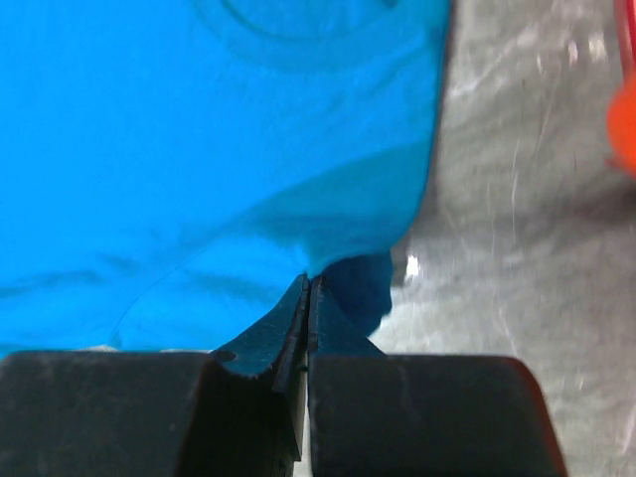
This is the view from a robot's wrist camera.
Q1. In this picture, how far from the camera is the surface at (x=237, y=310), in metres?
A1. 0.248 metres

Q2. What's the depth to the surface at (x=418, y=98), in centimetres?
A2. 19.1 centimetres

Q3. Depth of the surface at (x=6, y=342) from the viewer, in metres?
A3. 0.355 metres

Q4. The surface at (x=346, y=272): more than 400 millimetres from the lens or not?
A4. nope

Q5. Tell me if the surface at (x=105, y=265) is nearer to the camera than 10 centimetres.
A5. nope

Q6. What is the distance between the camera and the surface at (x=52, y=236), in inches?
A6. 12.2 inches

